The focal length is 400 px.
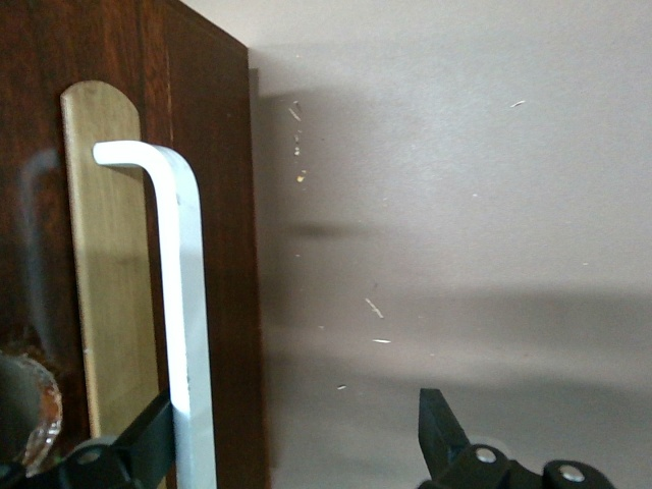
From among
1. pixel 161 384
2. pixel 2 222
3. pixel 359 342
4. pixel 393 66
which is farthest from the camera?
pixel 359 342

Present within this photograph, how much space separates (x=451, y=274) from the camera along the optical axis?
0.245 m

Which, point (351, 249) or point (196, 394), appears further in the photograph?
point (351, 249)

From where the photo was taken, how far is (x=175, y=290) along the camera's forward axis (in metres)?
0.131

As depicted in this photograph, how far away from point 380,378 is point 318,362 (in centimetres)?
4.6

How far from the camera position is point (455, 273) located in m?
0.244

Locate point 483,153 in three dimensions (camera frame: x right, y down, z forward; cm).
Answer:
(9.1, -5.6, 23.1)

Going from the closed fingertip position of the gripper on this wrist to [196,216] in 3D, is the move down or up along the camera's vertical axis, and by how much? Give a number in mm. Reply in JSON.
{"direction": "up", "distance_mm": 73}

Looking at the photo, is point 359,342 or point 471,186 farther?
point 359,342

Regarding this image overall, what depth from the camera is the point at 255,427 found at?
286 millimetres

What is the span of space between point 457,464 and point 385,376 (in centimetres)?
17.0

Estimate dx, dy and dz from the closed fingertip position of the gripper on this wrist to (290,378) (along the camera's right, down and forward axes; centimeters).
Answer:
(-1.8, 3.4, 12.9)

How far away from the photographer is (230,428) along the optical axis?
24.8cm

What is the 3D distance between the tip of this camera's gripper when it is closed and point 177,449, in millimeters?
51

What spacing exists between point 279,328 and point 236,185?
10.8 cm

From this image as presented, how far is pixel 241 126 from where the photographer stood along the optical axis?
26.8 centimetres

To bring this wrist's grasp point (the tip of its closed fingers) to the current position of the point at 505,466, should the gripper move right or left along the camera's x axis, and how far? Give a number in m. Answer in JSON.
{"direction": "right", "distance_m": 0.055}

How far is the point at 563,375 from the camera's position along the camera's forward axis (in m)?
0.229

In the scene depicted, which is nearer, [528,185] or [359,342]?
[528,185]

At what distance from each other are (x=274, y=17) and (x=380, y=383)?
0.853 ft

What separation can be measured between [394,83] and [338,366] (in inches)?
7.57

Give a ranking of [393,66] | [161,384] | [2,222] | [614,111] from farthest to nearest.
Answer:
1. [393,66]
2. [614,111]
3. [161,384]
4. [2,222]

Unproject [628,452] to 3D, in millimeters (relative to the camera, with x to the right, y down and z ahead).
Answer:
(168, 115, 221)

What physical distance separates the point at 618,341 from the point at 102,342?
0.256m

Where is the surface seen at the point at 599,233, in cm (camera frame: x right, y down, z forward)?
(14.8, -0.8, 21.5)

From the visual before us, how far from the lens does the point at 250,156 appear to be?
0.281m

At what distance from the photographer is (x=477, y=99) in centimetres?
22.9
